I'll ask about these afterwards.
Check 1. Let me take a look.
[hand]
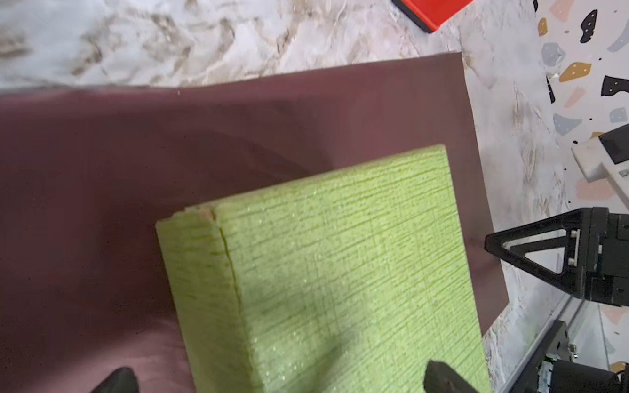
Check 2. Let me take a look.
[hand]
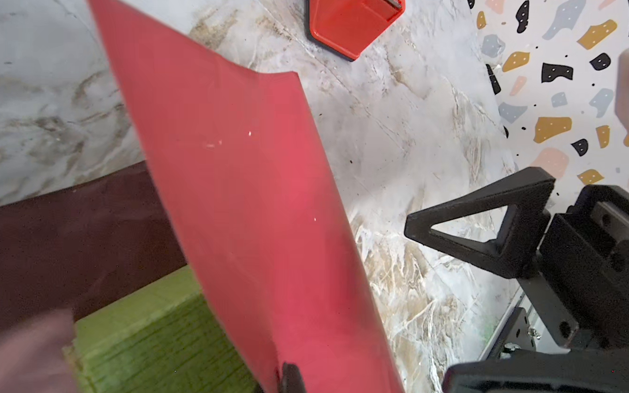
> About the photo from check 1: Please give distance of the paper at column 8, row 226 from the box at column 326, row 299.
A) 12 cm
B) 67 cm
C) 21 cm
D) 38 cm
A
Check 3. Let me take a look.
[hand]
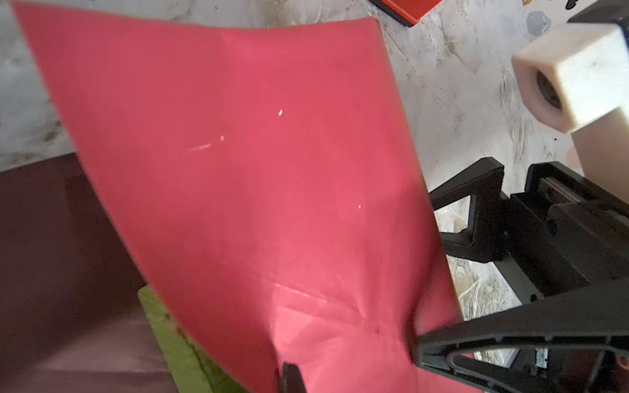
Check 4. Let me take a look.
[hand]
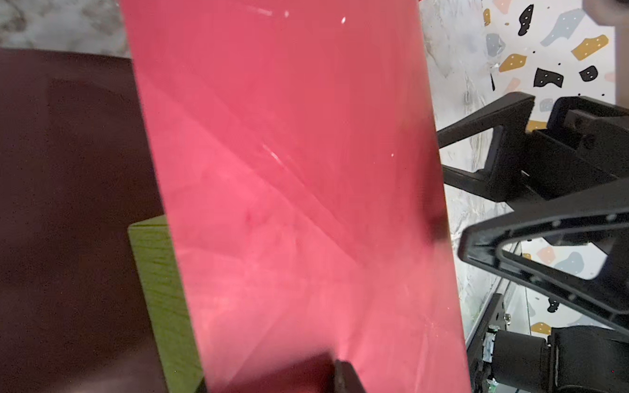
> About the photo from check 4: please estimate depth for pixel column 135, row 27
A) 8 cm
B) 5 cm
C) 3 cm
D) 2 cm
B
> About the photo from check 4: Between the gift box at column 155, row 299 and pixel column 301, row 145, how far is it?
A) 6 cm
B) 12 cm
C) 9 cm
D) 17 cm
C
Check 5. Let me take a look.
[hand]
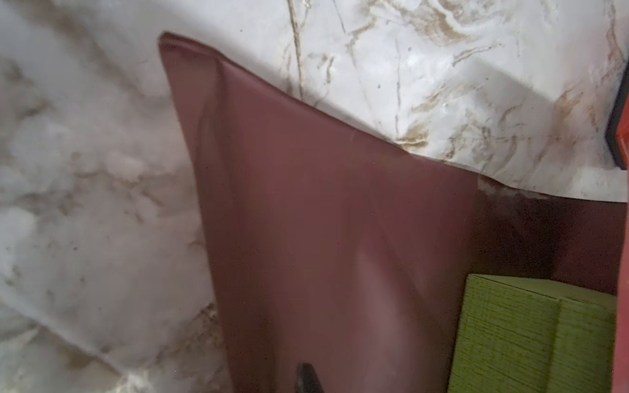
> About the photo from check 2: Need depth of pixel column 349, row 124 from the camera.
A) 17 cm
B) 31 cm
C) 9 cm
B
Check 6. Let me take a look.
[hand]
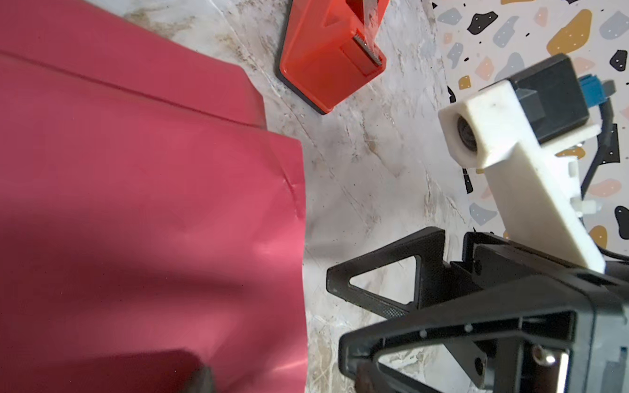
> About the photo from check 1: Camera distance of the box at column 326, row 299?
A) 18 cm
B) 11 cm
B
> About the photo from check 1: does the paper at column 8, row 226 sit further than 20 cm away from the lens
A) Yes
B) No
B
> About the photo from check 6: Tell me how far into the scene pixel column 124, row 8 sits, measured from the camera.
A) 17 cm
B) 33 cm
A
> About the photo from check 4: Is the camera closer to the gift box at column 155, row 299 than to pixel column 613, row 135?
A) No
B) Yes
B
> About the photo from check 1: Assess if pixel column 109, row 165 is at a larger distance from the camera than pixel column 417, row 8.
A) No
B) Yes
A
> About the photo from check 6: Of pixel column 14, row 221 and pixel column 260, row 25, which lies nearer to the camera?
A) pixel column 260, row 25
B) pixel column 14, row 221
B
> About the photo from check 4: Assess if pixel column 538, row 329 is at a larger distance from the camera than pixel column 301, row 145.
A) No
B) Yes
B
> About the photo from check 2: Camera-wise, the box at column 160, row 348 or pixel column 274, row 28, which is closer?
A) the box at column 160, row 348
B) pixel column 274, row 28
A
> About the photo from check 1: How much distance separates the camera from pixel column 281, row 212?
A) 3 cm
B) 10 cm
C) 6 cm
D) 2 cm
B
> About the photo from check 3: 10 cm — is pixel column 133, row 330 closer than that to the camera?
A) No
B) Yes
A
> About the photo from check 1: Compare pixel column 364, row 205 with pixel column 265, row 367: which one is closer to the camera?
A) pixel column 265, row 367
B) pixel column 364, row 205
A
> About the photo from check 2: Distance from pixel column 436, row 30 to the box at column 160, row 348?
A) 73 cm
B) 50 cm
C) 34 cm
B
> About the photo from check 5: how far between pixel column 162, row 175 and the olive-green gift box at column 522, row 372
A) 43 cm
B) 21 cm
B
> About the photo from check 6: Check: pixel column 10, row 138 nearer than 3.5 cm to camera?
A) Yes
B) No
B
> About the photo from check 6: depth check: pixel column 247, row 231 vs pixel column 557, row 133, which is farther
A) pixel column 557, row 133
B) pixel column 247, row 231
A
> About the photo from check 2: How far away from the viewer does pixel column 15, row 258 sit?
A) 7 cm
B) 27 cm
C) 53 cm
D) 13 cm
D
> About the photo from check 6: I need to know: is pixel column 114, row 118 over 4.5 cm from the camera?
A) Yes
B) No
A
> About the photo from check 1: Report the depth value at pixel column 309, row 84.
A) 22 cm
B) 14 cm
A
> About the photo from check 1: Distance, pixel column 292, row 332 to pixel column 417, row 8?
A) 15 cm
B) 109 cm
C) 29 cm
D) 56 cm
C
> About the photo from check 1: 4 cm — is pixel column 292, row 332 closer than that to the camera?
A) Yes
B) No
B
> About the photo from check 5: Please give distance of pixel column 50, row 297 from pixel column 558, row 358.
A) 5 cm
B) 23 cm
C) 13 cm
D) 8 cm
B
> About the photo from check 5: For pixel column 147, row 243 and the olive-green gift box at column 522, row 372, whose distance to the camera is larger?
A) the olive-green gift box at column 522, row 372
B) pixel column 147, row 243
A
